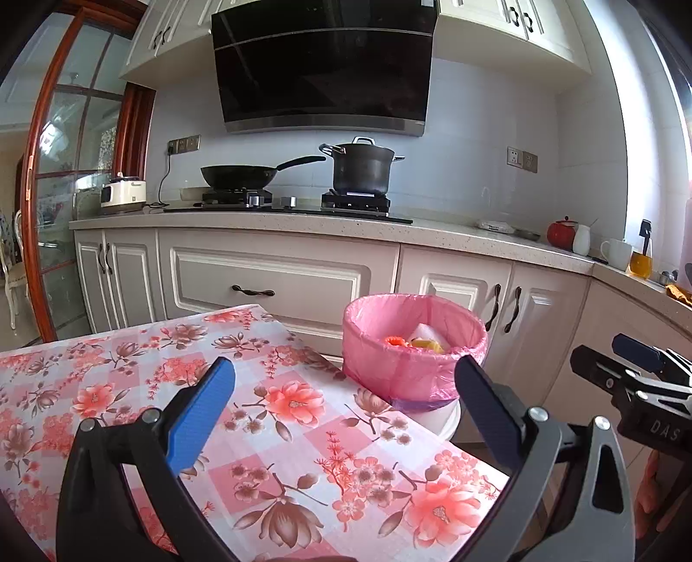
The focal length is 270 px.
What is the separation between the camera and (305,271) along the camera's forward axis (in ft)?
2.168

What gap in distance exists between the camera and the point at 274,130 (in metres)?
1.075

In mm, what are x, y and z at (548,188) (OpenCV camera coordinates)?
(988, -465, 953)

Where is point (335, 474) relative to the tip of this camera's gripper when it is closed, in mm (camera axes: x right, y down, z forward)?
(-9, 150, 82)

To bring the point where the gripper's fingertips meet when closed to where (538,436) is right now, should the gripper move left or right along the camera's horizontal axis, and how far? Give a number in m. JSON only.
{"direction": "right", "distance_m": 0.057}

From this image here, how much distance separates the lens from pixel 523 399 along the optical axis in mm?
681

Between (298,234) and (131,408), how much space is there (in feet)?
1.674

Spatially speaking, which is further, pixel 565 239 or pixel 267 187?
pixel 267 187

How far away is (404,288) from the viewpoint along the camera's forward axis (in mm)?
634

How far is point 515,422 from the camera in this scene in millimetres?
63

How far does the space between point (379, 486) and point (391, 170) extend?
3.682ft

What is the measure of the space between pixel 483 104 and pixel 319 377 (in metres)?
1.290

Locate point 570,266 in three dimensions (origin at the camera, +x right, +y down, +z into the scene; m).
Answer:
(0.597, -0.046, 0.515)

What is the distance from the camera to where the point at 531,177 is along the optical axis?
959 mm

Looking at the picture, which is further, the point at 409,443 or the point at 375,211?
the point at 375,211

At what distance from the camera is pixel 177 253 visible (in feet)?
2.319

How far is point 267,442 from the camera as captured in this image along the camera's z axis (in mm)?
242

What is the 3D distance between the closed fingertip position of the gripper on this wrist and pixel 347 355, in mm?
268

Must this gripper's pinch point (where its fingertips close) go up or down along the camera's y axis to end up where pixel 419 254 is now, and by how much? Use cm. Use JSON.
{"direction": "up", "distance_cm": 10.4}

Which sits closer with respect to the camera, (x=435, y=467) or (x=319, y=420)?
(x=435, y=467)

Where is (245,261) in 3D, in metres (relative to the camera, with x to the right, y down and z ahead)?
(-0.267, -0.061, 0.680)

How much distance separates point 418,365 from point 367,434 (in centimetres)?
10.5

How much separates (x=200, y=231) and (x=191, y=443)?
72.8 cm

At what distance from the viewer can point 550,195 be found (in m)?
0.960

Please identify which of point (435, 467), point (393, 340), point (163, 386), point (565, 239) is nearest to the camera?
point (435, 467)

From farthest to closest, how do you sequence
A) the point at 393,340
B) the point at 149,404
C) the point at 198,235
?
the point at 198,235 → the point at 393,340 → the point at 149,404

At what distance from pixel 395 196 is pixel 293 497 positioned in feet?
3.673
